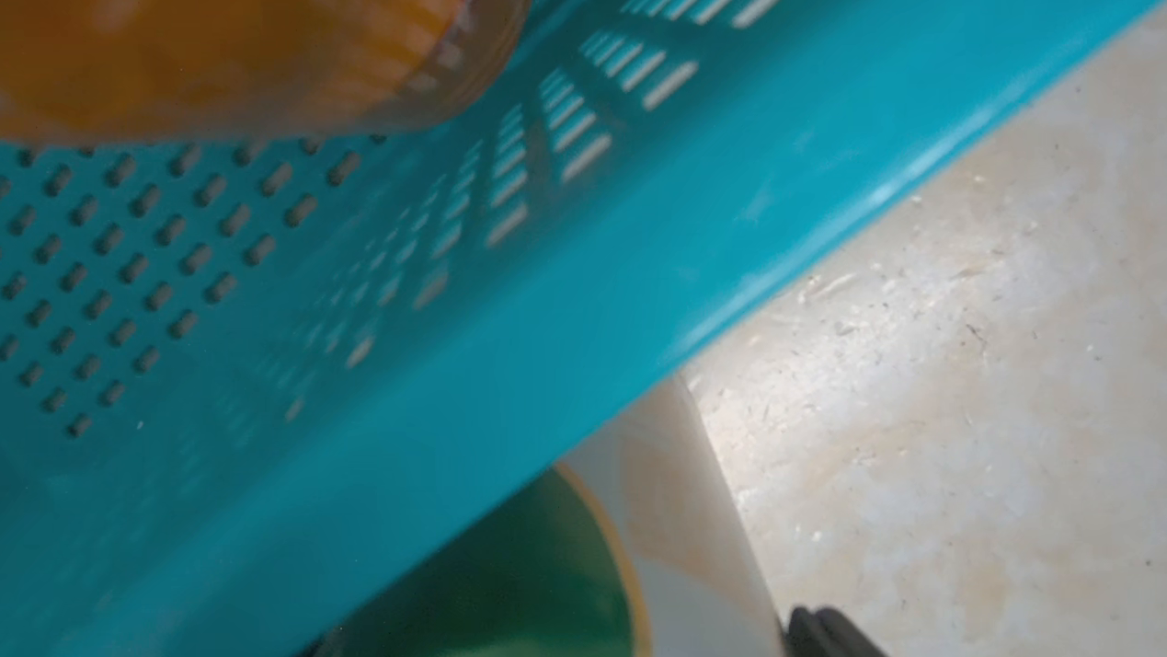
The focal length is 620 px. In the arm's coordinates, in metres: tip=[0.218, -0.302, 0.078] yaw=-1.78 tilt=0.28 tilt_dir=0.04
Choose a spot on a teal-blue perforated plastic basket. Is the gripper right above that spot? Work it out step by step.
Teal-blue perforated plastic basket: at (61, 413)
Going straight down, the gripper lands at: (563, 430)
Offset right in the picture ~ -0.137 m
Offset up in the picture ~ 0.001 m
Picture right, in the arm's axes = (cos(yaw), sin(yaw)) = (cos(-1.78), sin(-1.78)) = (-0.208, -0.978)
Picture up, in the arm's axes = (-sin(yaw), cos(yaw)) = (0.978, -0.208)
Move = offset right * picture right + offset up * picture up = -0.137 * (-0.208, -0.978) + 0.001 * (0.978, -0.208) = (0.029, 0.134) m
Goal = tip + move = (0.218, -0.302) + (0.029, 0.134) = (0.247, -0.168) m
Length of the move = sqrt(0.029**2 + 0.134**2) = 0.137 m
Lined up (within 0.02 m)? 0.137 >= 0.02, so no
